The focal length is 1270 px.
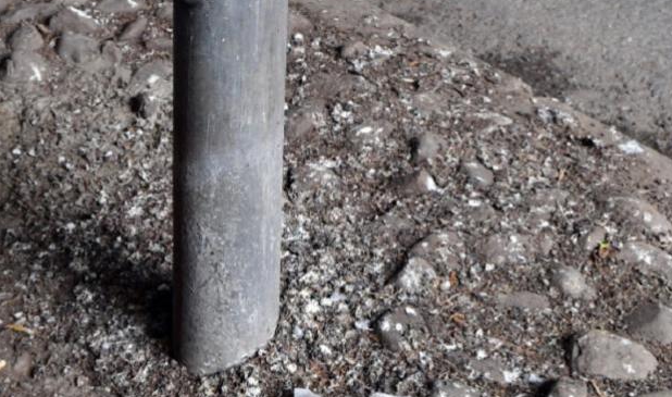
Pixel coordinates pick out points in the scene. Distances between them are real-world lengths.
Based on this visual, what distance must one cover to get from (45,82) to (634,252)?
7.16 ft

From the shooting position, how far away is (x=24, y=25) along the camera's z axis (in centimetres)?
487

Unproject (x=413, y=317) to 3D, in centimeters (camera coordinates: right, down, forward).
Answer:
(22, 34, 365)

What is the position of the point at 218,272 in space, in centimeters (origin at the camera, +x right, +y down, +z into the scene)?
(-31, 19, 330)

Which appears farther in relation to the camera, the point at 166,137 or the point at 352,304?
the point at 166,137

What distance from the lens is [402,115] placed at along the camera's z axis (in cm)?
452

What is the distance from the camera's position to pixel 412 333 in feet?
11.8

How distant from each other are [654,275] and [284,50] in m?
1.45

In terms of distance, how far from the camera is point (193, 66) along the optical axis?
3.04 metres

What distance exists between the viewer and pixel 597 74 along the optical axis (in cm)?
516

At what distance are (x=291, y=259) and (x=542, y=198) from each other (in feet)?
2.94

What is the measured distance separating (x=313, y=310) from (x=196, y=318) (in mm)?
408

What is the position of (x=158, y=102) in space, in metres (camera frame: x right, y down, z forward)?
(-0.63, -0.34, 4.50)

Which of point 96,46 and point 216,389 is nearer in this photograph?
point 216,389

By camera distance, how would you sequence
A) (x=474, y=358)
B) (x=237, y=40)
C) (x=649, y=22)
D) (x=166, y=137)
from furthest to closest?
(x=649, y=22)
(x=166, y=137)
(x=474, y=358)
(x=237, y=40)

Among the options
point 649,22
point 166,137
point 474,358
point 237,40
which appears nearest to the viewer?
point 237,40

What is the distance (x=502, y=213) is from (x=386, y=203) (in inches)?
14.7

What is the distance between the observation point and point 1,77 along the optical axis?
4.62 meters

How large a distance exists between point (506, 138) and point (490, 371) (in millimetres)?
1197

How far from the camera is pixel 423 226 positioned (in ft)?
13.1

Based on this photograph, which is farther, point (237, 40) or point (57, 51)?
point (57, 51)

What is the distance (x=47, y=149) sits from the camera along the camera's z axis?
170 inches

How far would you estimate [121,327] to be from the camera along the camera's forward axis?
360cm
